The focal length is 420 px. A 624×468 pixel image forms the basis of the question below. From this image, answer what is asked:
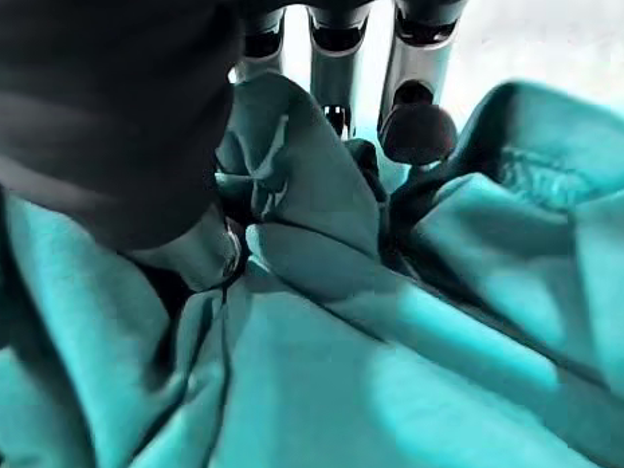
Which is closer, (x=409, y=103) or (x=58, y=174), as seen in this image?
(x=58, y=174)

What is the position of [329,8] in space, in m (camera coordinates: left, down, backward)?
(-0.004, -0.050, -0.094)

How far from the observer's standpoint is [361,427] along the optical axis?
0.097 m

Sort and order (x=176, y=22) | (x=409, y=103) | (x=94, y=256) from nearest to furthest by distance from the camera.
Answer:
1. (x=176, y=22)
2. (x=94, y=256)
3. (x=409, y=103)

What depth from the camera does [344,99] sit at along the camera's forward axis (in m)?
0.132

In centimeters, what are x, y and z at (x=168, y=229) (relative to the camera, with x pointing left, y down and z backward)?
(2.9, -0.1, -8.5)

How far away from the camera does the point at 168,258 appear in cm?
8.9

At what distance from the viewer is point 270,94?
0.109 metres

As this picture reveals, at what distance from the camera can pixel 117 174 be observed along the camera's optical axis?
68 millimetres

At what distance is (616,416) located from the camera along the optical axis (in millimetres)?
109

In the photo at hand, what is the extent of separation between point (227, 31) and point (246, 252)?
55mm

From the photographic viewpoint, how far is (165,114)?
0.063 metres

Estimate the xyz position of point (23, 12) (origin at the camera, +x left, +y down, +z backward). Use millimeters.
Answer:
(32, -24, -45)

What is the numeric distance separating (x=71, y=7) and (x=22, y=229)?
0.055 meters

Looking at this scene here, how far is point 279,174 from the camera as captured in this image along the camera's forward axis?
10.6cm

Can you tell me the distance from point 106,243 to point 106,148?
2.7 centimetres

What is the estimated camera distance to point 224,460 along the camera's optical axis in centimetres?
9.1

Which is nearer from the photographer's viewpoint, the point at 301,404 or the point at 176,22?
the point at 176,22

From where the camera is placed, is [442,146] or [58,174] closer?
[58,174]

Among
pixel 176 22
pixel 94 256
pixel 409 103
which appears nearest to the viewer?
pixel 176 22
